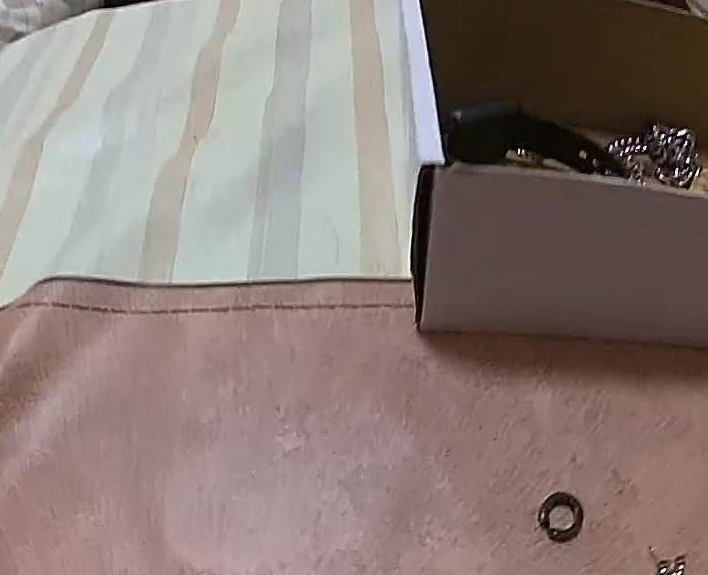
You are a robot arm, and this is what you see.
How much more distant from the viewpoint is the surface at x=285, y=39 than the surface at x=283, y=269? About 0.099 metres.
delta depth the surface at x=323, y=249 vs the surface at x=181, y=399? About 0.036 metres.
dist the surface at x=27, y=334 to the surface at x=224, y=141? About 0.117 metres.
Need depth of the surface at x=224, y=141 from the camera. About 0.259 metres.
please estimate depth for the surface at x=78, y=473 About 0.167 metres.
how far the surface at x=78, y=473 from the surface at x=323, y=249 About 0.113 metres.
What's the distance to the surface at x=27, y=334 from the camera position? About 0.197 metres.
